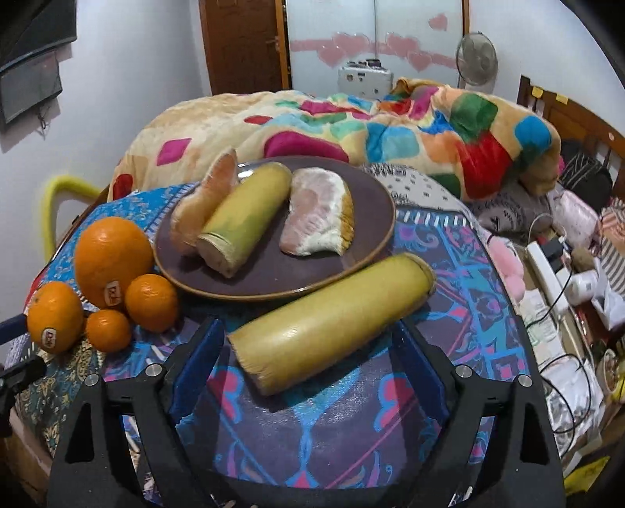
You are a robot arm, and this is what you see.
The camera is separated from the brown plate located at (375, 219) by 0.167 meters.
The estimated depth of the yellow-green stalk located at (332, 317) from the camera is 0.100 meters.
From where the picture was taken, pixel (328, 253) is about 0.155 meters away.
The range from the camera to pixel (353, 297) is 0.106 meters.
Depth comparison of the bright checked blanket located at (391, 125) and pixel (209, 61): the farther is pixel (209, 61).
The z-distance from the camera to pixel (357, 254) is 0.143 meters.
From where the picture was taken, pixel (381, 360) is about 0.113 meters away.
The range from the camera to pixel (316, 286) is 0.119 meters.
